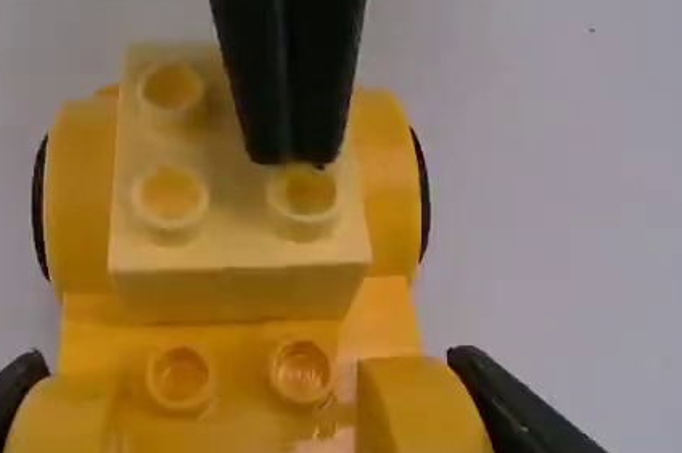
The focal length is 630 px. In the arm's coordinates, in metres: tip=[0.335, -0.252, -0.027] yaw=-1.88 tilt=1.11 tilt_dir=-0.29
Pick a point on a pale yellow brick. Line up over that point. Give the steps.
Pale yellow brick: at (245, 286)
Where the gripper would land: (251, 384)
Offset right in the picture ≈ 0.000 m
Offset up in the picture ≈ 0.005 m
Picture right, in the arm's axes = (cos(yaw), sin(yaw)) = (cos(-1.88), sin(-1.88)) = (-0.304, -0.953)
Picture up, in the arm's axes = (-sin(yaw), cos(yaw)) = (0.953, -0.304)
Move = offset right × picture right + offset up × picture up = 0.000 × (-0.304, -0.953) + 0.005 × (0.953, -0.304) = (0.005, -0.002) m
New position = tip + move = (0.335, -0.252) + (0.005, -0.002) = (0.340, -0.254) m
Length of the move = √(0.005² + (-0.002)²) = 0.005 m
Already lined up (within 0.02 m)? 0.005 < 0.02, so yes
